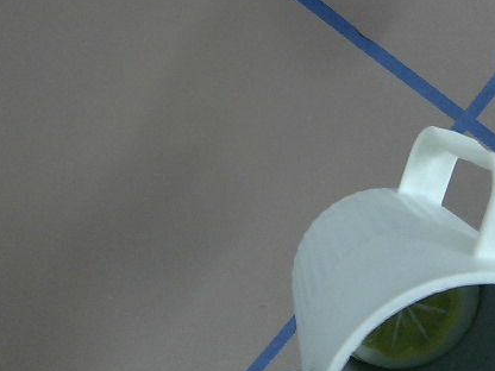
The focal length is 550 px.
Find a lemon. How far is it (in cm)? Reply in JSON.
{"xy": [418, 333], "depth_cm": 22.1}
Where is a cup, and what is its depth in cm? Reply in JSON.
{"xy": [387, 249], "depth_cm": 16.9}
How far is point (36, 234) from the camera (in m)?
0.42
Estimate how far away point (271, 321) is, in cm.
42.0
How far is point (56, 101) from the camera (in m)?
0.40
